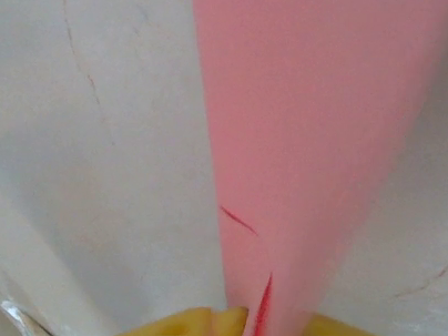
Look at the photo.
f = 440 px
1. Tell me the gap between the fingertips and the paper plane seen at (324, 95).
About 6.7 cm
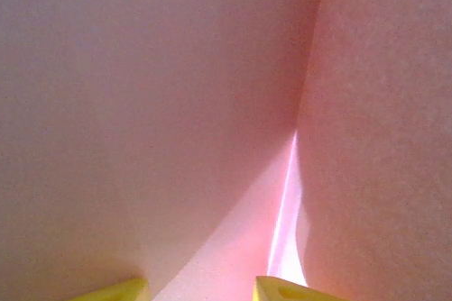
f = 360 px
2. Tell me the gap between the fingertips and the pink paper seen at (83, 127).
About 5.5 cm
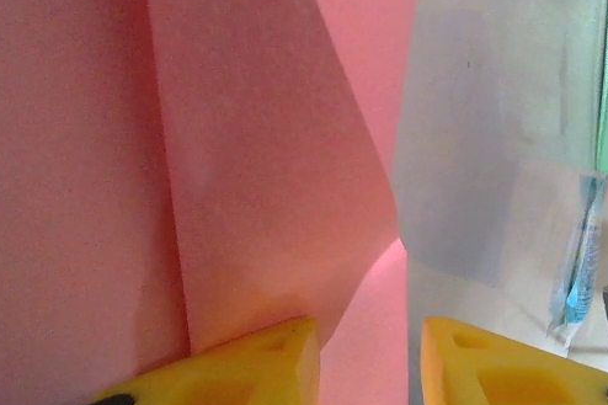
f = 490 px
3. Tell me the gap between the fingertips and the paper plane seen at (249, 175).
About 4.2 cm
